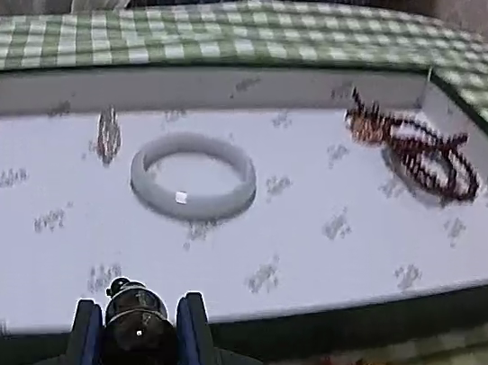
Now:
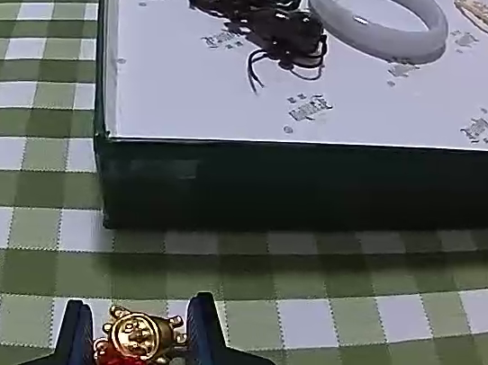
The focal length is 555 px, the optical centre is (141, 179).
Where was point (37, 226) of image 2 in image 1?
out of view
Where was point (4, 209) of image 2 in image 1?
out of view
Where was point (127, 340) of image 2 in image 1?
out of view
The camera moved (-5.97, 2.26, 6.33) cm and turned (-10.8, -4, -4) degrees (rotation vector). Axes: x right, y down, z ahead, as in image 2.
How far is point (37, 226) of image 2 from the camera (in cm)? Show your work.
In image 1: out of view, so can't triangulate
Depth by eye ≈ 15.4 cm
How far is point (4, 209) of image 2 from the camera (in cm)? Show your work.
In image 1: out of view, so can't triangulate
Depth by eye ≈ 15.7 cm
